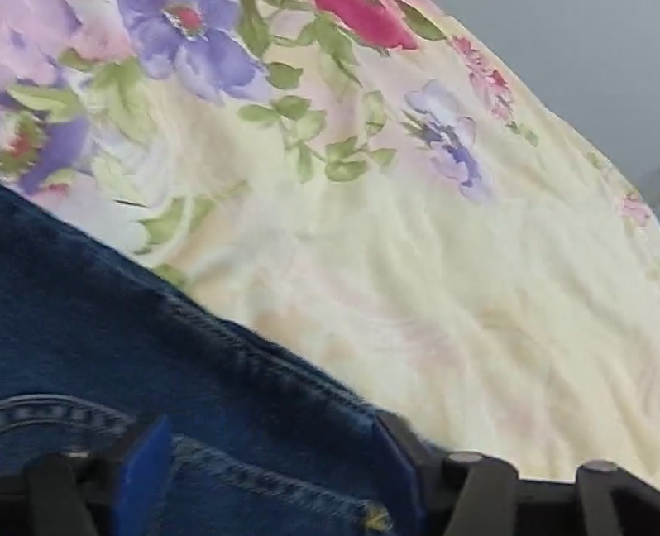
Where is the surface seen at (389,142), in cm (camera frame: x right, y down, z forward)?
(3.8, -7.8, 38.3)

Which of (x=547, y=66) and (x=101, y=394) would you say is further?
(x=547, y=66)

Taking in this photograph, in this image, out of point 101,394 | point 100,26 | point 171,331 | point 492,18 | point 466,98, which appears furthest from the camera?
point 492,18

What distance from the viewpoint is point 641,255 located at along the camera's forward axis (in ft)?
1.84

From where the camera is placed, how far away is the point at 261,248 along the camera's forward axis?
0.28 m

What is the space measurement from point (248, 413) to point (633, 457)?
31.2cm

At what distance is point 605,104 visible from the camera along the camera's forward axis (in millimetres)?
1709

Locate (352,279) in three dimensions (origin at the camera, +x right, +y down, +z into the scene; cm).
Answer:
(1.1, 0.5, 30.8)

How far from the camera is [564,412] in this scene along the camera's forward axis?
35.7 cm

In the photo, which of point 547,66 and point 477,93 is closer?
point 477,93

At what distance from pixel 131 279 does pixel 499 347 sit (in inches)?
8.71

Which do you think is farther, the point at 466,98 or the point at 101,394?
the point at 466,98

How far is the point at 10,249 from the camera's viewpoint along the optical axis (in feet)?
0.64

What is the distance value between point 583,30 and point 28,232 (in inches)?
68.45

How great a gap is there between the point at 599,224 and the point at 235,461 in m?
0.44

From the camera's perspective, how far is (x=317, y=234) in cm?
30.8

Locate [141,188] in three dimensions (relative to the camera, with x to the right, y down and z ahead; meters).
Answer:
(-0.082, -0.035, 0.261)

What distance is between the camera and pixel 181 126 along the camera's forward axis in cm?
29.3

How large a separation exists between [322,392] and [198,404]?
46mm

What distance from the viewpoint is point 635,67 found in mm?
1609

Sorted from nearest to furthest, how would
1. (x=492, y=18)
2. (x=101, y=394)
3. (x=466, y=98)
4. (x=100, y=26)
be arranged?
1. (x=101, y=394)
2. (x=100, y=26)
3. (x=466, y=98)
4. (x=492, y=18)

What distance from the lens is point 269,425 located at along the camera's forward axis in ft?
0.72

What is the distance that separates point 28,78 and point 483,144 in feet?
1.07
